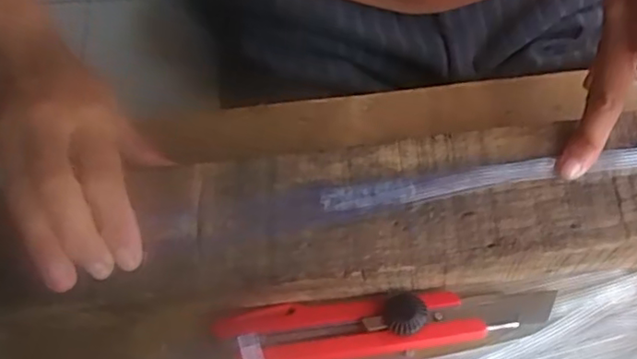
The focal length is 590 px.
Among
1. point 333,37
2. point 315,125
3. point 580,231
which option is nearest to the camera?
point 580,231

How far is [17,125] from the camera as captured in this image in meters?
0.30

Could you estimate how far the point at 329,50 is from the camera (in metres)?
0.42

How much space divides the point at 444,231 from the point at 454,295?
46 millimetres

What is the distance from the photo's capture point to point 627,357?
27.5cm

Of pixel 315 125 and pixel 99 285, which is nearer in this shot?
pixel 99 285

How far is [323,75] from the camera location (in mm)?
416

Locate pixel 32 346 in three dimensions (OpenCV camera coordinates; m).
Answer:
(-0.150, 0.090, 0.327)

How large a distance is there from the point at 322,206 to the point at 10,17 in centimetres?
18.7

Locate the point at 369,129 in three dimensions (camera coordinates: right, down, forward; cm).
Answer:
(3.1, -2.9, 34.8)

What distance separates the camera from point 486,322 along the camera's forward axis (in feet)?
0.93

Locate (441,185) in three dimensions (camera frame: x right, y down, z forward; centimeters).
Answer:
(5.9, 0.3, 27.7)

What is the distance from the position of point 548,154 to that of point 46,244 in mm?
229

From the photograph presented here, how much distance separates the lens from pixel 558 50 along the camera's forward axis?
1.331 feet

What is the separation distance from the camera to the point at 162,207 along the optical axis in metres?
0.30

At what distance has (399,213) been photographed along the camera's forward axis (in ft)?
0.90

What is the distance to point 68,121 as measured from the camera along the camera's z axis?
291 mm

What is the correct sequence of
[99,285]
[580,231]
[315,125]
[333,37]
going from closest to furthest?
[580,231] < [99,285] < [315,125] < [333,37]

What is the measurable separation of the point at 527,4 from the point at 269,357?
29.6cm

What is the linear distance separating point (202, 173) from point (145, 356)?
103mm

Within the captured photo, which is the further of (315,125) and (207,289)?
(315,125)

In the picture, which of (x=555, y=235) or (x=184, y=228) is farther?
(x=184, y=228)

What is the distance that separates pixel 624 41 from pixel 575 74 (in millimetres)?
91
